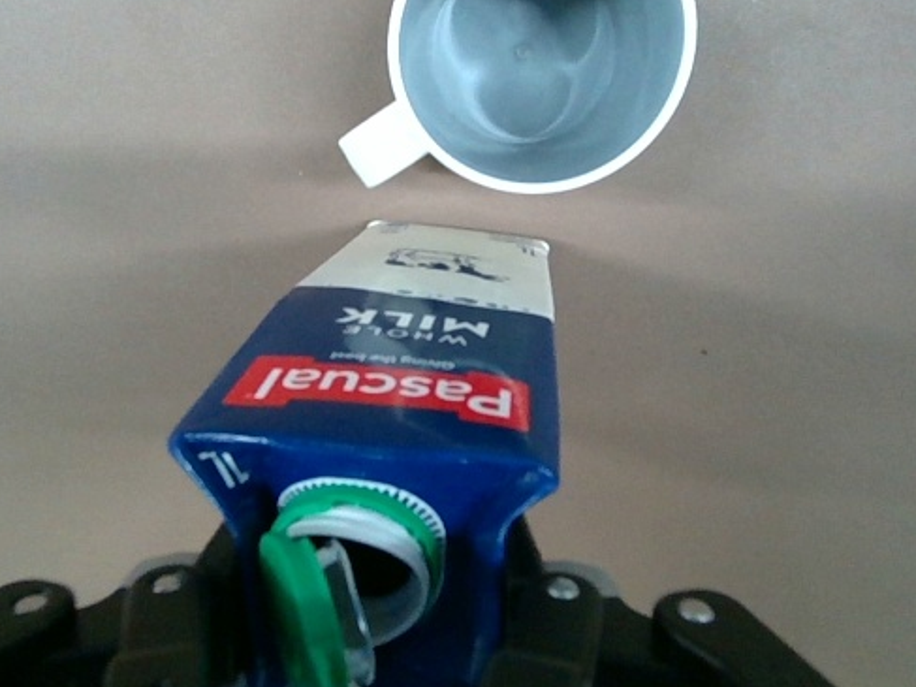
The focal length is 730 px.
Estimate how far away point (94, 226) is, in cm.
32.0
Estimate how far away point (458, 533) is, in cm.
11.9
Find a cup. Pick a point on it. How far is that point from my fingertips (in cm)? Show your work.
Where the fingertips would meet: at (381, 549), depth ≈ 16.4 cm
Cup: at (544, 19), depth ≈ 27.9 cm
Forward = object depth − fingertip depth = 27.9 − 16.4 = 11.5 cm
Right of the fingertips ≈ 5.5 cm
Down from the fingertips ≈ -15.9 cm
Distance = √(forward² + right² + down²) = √(11.5² + 5.5² + (-15.9)²) = 20.4 cm
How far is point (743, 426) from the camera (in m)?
0.322
